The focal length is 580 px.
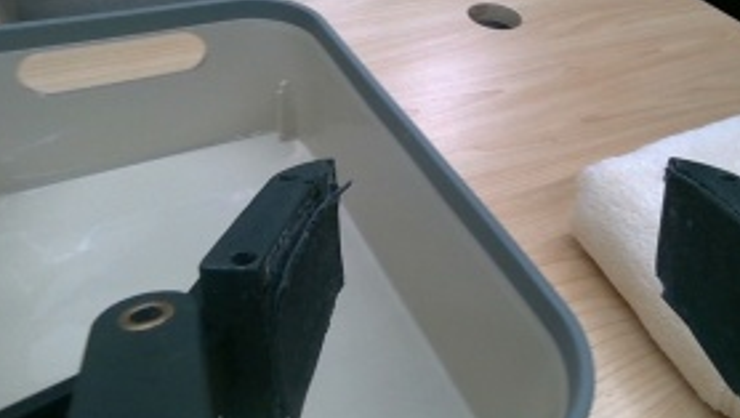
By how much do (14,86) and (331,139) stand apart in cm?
14.9

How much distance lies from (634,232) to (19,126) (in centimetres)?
30.0

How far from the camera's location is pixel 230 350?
0.074 metres

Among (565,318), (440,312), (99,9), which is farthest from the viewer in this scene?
(99,9)

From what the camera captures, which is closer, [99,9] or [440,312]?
[440,312]

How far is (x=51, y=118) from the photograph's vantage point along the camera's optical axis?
11.99 inches

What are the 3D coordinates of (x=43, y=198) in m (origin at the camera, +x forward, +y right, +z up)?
(0.320, -0.166, 0.006)

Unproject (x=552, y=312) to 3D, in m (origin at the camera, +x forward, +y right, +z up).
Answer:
(0.177, 0.057, -0.032)

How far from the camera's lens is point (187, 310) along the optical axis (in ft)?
0.228

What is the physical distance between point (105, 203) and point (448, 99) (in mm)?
224

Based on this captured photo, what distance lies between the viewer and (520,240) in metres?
0.315

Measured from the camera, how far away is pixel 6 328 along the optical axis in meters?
0.267

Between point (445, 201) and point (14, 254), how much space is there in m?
0.209

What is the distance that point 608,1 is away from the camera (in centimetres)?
54.0

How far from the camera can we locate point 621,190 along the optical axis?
272 mm

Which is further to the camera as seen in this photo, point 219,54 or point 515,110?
point 515,110

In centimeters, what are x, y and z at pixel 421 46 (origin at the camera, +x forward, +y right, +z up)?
(45.7, 4.2, 13.1)

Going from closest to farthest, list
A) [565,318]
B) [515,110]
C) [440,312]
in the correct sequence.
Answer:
[565,318] < [440,312] < [515,110]

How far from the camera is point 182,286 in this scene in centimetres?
28.4

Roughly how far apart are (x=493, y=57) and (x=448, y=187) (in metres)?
0.268

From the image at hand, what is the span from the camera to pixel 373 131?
10.35 inches

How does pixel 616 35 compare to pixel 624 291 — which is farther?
pixel 616 35

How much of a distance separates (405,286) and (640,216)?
115mm
